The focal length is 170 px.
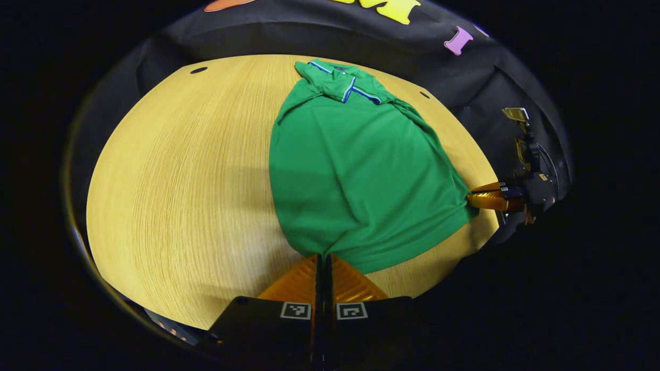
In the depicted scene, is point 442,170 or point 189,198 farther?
point 442,170

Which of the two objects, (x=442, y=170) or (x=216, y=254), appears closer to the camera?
(x=216, y=254)

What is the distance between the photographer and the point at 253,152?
16.8 cm

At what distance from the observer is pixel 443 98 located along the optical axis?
0.672 meters

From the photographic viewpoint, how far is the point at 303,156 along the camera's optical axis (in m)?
0.181

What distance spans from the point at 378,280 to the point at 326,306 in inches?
3.49

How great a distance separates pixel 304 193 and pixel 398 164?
0.446 feet

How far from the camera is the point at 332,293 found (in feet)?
0.266

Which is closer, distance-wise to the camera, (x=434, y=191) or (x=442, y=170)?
(x=434, y=191)

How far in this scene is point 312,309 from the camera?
0.062 m

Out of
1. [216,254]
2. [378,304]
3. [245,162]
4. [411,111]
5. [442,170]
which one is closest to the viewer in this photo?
[378,304]

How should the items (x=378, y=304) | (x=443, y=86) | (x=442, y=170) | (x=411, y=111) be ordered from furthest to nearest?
1. (x=443, y=86)
2. (x=411, y=111)
3. (x=442, y=170)
4. (x=378, y=304)

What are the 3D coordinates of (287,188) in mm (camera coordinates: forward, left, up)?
(157, 40, -3)

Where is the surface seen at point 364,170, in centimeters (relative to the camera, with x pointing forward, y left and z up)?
(19.3, -4.0, 2.0)

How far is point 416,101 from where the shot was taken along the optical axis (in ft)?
1.427

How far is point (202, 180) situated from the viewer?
13.5 cm

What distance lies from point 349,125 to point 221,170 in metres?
0.180

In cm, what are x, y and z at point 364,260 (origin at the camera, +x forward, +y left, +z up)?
(14.3, -3.3, -7.9)

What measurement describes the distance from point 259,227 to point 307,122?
160 millimetres

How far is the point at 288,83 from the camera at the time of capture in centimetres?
26.5

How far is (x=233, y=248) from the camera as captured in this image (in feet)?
0.384

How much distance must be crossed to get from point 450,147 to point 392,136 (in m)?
0.213

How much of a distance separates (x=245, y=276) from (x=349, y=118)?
0.261 metres
